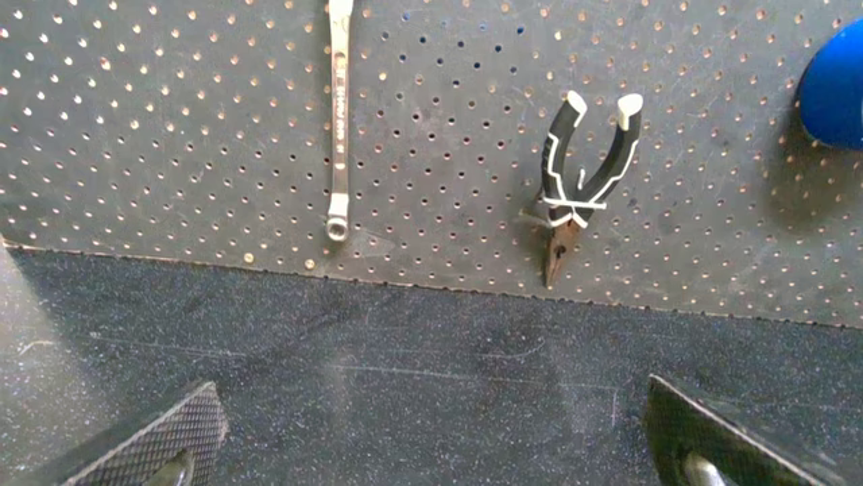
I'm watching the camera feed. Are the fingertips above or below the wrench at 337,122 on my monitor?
Below
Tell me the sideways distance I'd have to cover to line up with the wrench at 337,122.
7.6 cm to the left
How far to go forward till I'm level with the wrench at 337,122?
Roughly 24.2 cm
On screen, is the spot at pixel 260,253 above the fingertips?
Yes
